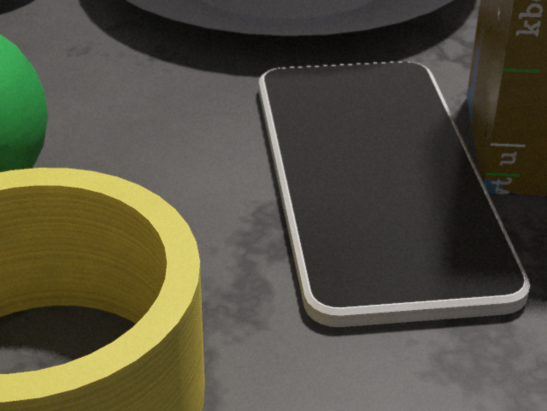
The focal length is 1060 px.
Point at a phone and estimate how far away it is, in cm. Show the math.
Pixel: (384, 199)
Opposite edges: (285, 213), (478, 172)
Apparent size = sqrt((478 - 285)**2 + (213 - 172)**2) = 197 px
Actual size ~ 7.5 cm
Depth = focal length * actual size / apparent size = 1060 * 7.5 / 197 = 40.4 cm
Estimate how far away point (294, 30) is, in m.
0.456
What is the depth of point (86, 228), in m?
0.321
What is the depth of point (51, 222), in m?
0.321
